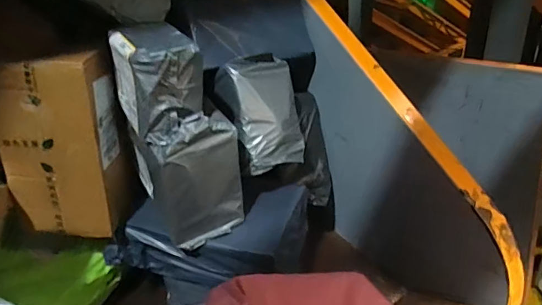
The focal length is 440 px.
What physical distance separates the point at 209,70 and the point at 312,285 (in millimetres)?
376

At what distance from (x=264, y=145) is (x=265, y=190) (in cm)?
10.3

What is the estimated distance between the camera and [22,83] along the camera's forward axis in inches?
21.92

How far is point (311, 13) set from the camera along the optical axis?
0.775 metres

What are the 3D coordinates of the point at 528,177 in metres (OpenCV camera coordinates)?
(0.781, 0.074, 1.332)

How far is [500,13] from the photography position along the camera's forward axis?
1.255m

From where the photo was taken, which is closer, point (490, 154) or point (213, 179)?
point (213, 179)

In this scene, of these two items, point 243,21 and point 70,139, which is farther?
point 243,21

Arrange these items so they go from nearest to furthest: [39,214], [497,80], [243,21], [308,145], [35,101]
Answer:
1. [35,101]
2. [39,214]
3. [243,21]
4. [308,145]
5. [497,80]

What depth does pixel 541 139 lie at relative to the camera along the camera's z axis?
1.275m

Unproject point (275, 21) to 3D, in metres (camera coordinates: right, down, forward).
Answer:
(0.008, -0.231, 0.772)

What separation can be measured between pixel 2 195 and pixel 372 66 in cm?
58.8

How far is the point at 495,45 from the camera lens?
1302 mm

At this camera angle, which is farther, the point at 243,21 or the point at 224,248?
the point at 243,21

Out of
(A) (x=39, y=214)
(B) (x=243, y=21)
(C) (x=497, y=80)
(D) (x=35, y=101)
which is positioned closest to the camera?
(D) (x=35, y=101)

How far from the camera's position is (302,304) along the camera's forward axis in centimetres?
47.5

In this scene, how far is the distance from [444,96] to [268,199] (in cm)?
98.5

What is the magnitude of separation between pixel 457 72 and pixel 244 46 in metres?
0.949

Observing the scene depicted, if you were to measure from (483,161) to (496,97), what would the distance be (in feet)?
0.661

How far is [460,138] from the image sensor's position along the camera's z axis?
1.442m

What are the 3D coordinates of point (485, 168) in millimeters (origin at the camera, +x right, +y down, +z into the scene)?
(666, 49, 1364)

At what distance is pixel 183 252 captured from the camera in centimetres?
68.3

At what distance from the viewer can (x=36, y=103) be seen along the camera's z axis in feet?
1.872
